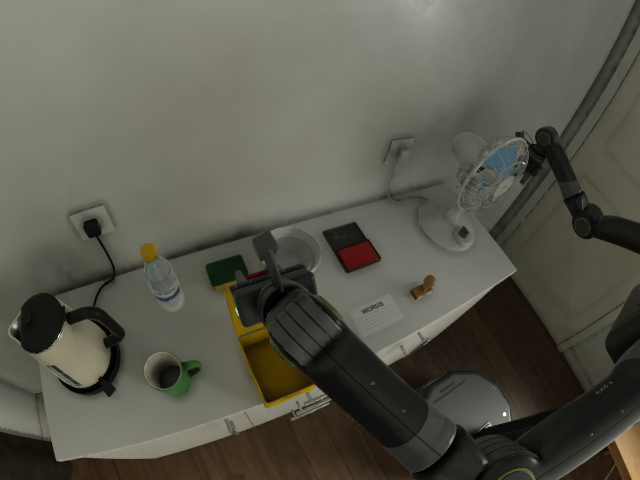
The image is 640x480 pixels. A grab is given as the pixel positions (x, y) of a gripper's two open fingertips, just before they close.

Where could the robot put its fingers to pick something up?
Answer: [[415, 284], [436, 286]]

